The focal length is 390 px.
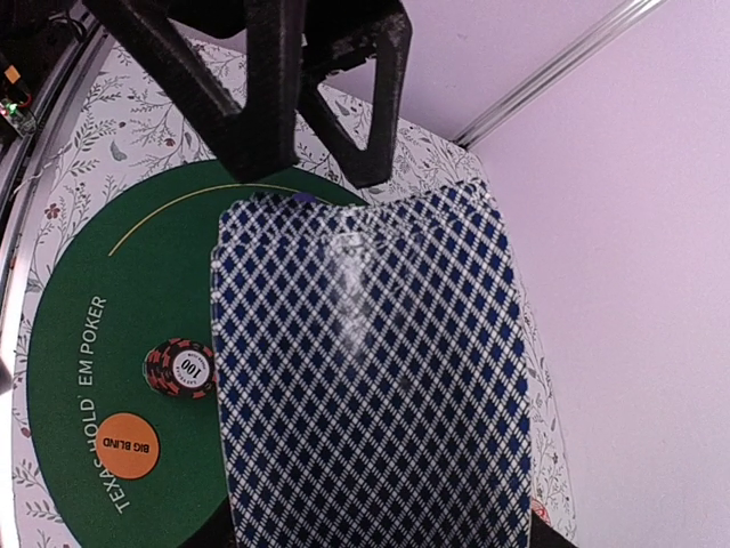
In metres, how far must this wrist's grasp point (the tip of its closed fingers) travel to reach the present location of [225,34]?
0.157

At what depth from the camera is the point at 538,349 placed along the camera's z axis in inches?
23.93

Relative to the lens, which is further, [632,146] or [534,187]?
[534,187]

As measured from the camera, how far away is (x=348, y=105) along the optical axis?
0.575 meters

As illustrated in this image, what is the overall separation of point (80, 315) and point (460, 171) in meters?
0.639

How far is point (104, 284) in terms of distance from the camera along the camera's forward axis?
0.862 feet

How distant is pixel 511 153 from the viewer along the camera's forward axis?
2.362ft

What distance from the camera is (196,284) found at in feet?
1.033

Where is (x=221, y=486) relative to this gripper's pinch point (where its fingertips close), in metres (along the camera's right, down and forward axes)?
(-0.113, 0.113, 0.161)

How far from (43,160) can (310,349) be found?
367mm

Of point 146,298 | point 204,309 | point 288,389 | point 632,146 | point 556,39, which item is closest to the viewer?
point 288,389

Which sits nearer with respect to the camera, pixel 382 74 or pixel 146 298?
pixel 382 74

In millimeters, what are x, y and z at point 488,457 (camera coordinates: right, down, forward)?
(21, 31, 58)

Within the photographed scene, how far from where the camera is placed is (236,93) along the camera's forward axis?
0.440 m

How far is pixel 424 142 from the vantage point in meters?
0.664

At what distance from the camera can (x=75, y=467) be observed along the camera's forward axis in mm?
195

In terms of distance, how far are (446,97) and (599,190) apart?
0.340m

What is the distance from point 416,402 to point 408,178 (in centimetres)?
54.5

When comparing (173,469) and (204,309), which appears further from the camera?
(204,309)

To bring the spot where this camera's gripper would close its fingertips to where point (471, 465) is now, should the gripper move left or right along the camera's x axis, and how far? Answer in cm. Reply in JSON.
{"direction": "right", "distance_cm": 1.6}

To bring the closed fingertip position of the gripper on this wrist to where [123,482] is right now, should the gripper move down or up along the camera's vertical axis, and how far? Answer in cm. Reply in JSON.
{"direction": "down", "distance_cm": 9.8}

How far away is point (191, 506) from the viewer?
233 mm

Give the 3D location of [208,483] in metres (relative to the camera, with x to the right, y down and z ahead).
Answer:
(-0.121, 0.161, 0.249)

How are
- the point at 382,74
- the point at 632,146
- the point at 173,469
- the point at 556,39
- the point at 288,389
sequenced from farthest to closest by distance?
the point at 556,39, the point at 632,146, the point at 173,469, the point at 382,74, the point at 288,389

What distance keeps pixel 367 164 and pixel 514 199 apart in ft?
2.064

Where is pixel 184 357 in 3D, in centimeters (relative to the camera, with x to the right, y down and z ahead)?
(-12.3, 5.8, 23.9)

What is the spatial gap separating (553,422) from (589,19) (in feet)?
2.343
